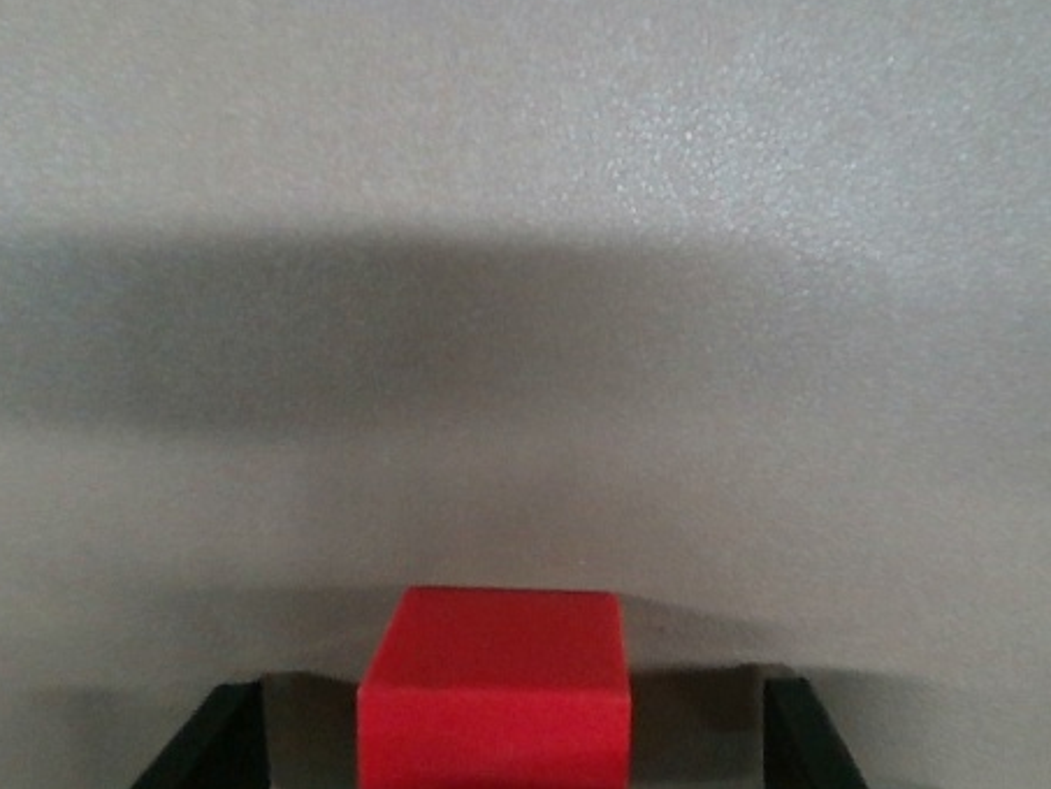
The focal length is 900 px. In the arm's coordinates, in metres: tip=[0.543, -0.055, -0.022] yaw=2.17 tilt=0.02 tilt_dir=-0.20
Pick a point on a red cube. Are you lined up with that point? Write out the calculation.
Red cube: pixel (495, 757)
Going straight down, the gripper lands at: (514, 701)
Gap right in the picture ≈ 0.001 m
Gap up in the picture ≈ 0.016 m, after correcting for the viewing angle (in raw pixels, the point is below the landing spot)
Picture right, in the arm's axes = (cos(yaw), sin(yaw)) = (cos(2.17), sin(2.17)) = (-0.564, 0.826)
Picture up, in the arm's axes = (-sin(yaw), cos(yaw)) = (-0.826, -0.564)
Move = gap right × picture right + gap up × picture up = 0.001 × (-0.564, 0.826) + 0.016 × (-0.826, -0.564) = (-0.014, -0.008) m
Goal = tip + move = (0.543, -0.055) + (-0.014, -0.008) = (0.529, -0.063) m
Length of the move = √((-0.014)² + (-0.008)²) = 0.016 m
Lined up (within 0.02 m)? 0.016 < 0.02, so yes
